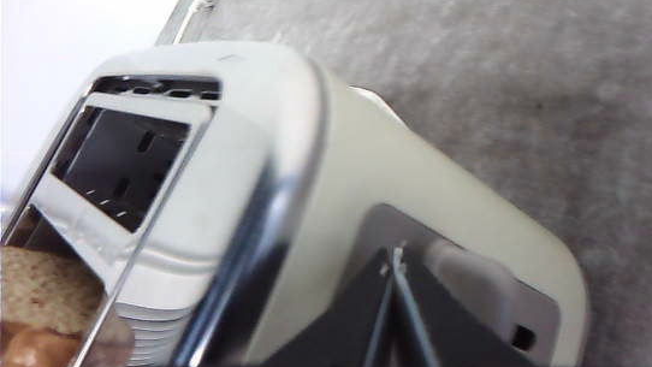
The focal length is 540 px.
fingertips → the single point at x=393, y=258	7mm
